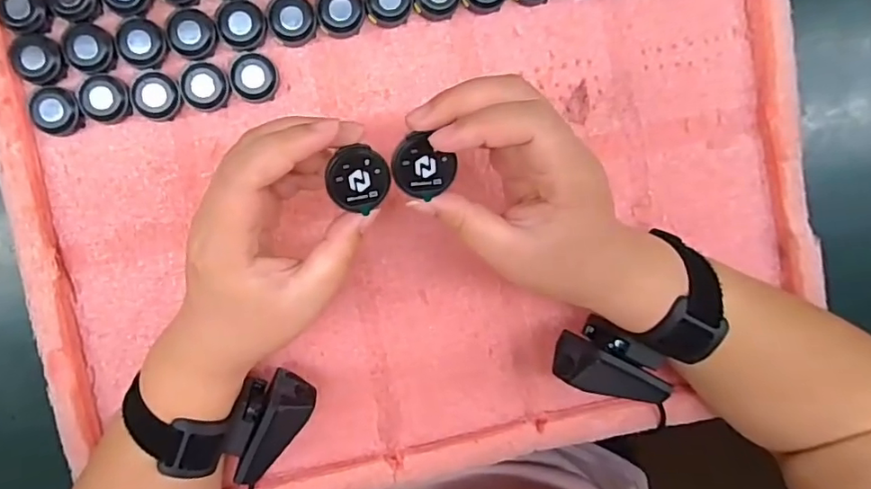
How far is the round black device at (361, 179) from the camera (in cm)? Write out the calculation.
Edge pixels: (360, 144), (360, 214)
Physical size ≈ 3.2 cm
Apparent size = 214 - 144 = 70 px
Focal length ≈ 540 px
Depth = focal length · physical size / apparent size = 540 · 3.2 / 70 = 24.7 cm
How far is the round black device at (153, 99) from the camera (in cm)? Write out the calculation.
Edge pixels: (131, 96), (180, 96)
Physical size ≈ 3.1 cm
Apparent size = 180 - 131 = 49 px
Depth = focal length · physical size / apparent size = 540 · 3.1 / 49 = 34.2 cm
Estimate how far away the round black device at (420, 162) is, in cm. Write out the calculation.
Edge pixels: (398, 145), (447, 189)
Physical size ≈ 3.0 cm
Apparent size = √((447 - 398)² + (189 - 145)²) = 66 px
Depth = focal length · physical size / apparent size = 540 · 3.0 / 66 = 24.5 cm
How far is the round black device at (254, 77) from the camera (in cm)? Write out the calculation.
Edge pixels: (253, 52), (253, 102)
Physical size ≈ 3.1 cm
Apparent size = 102 - 52 = 50 px
Depth = focal length · physical size / apparent size = 540 · 3.1 / 50 = 33.5 cm
